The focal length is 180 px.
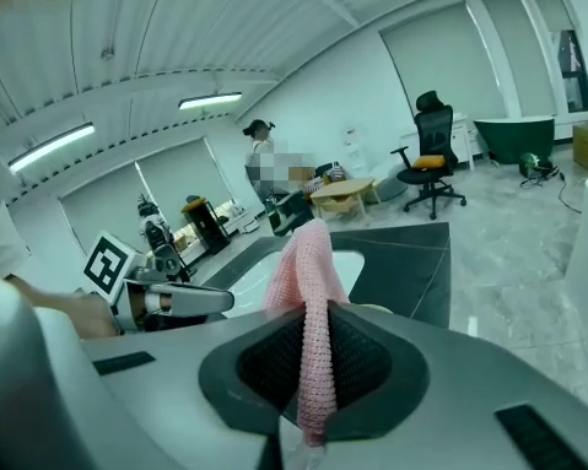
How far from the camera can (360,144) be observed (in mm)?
2958

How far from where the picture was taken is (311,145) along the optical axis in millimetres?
3634

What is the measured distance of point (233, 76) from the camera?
2.38 meters

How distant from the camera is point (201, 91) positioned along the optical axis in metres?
2.65

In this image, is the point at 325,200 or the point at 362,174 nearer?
the point at 325,200

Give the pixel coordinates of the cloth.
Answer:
(306, 275)

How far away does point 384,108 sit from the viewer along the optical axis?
244.9cm

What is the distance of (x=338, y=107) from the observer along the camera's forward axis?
2.87m

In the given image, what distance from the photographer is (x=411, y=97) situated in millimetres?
2184

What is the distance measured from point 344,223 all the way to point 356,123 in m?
1.99

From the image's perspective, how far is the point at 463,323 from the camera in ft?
2.41

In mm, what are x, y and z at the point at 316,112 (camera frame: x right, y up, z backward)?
(386, 2410, -3148)

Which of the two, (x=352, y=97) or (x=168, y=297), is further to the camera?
(x=352, y=97)

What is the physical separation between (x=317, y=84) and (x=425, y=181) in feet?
9.37

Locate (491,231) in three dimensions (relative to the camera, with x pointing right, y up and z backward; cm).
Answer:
(156.9, -2.6, -100.5)

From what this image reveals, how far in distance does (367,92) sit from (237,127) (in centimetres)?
347.5

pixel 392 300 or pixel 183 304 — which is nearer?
pixel 183 304

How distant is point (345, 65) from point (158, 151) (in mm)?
4087
